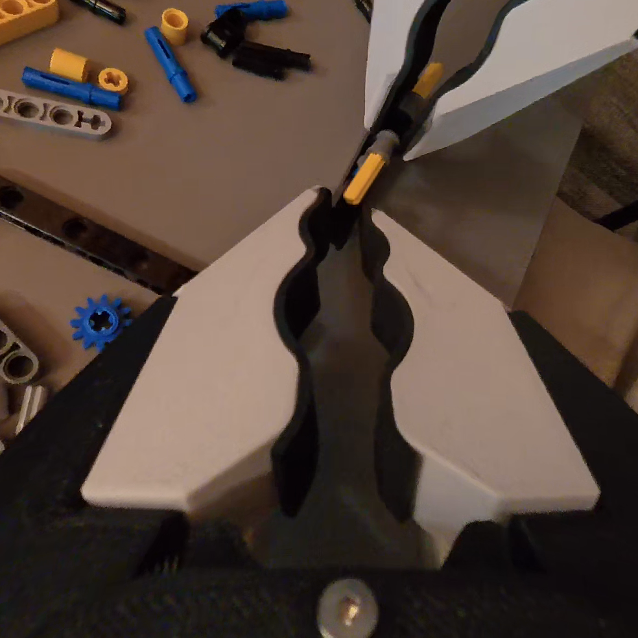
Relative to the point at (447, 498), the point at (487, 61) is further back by 0.037 meters.
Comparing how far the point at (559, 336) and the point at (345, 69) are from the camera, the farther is the point at (559, 336).
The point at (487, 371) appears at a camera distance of 0.082 meters.
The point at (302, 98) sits 0.166 meters from the camera.
